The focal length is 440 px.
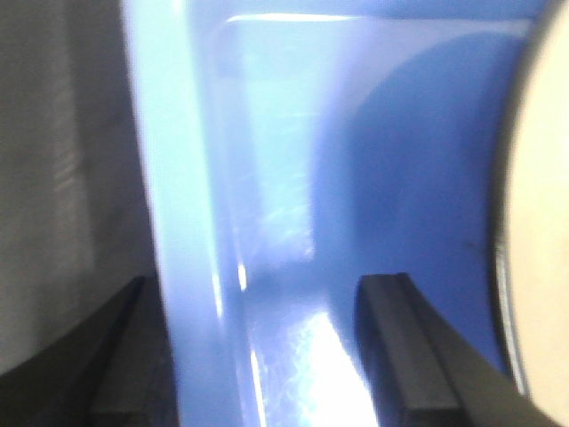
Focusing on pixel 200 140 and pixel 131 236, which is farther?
pixel 131 236

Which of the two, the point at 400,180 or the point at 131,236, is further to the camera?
the point at 400,180

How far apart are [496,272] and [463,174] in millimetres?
56

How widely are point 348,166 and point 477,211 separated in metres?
0.052

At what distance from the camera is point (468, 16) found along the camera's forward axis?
16.9cm

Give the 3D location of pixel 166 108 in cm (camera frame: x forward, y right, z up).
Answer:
(10.7, -2.6, 2.1)

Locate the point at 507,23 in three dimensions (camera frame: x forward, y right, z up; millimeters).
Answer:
(170, 90, 66)

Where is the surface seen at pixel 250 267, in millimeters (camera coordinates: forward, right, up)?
(150, -8, -25)

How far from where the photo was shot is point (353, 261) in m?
0.156

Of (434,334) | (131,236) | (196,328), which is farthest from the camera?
(131,236)

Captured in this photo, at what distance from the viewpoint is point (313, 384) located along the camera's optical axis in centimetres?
15.0

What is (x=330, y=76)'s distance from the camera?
0.522 ft

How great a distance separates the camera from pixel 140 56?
0.107 metres

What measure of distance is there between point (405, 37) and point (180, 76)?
0.317 ft

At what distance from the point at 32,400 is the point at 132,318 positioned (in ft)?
0.099

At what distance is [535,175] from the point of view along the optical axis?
14.1 cm

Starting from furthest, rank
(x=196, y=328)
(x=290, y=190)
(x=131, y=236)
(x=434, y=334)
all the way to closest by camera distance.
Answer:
(x=290, y=190) → (x=131, y=236) → (x=196, y=328) → (x=434, y=334)

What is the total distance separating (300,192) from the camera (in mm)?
155

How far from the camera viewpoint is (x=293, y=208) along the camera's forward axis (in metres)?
0.154

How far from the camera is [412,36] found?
6.54 inches

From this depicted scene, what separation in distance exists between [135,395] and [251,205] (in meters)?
0.085

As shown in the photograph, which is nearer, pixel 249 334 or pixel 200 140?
pixel 200 140

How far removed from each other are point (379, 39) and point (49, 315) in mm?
147
